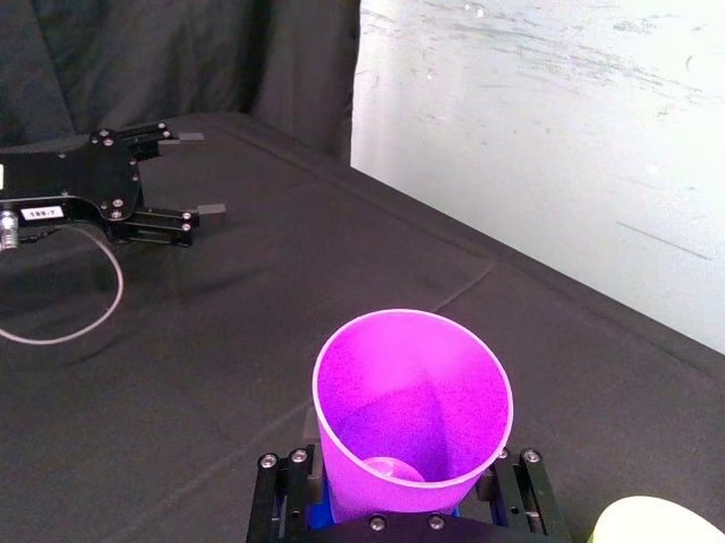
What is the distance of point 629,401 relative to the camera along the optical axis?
332 millimetres

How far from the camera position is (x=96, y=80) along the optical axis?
65.8cm

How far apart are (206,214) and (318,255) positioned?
6.36 inches

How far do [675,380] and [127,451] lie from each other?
0.401 metres

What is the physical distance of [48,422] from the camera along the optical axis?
0.287 meters

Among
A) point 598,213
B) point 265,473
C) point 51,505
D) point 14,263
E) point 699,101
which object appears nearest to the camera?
point 265,473

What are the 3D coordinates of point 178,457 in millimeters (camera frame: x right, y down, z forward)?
(-117, 111, 275)

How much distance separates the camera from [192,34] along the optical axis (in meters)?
0.708

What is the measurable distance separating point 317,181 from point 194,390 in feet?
1.143

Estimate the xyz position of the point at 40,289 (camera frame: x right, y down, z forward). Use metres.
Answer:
(-0.286, 0.009, 0.387)

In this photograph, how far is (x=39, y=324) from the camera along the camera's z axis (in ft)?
1.162

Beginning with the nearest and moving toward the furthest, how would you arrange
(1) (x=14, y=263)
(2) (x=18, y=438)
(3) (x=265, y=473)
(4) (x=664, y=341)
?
1. (3) (x=265, y=473)
2. (2) (x=18, y=438)
3. (4) (x=664, y=341)
4. (1) (x=14, y=263)

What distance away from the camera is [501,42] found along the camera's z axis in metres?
0.682

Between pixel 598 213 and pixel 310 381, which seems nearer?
pixel 310 381

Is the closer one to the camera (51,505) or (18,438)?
(51,505)

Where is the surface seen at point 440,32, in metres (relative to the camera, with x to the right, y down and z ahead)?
(0.124, -0.420, 0.753)

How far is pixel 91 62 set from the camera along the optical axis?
64.4 centimetres

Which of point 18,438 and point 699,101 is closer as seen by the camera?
point 18,438

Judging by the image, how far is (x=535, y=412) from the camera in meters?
0.319

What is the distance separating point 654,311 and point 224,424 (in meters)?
0.642

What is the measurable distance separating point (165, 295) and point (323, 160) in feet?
1.108

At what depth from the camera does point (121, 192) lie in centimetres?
29.3

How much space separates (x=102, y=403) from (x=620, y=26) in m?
0.696
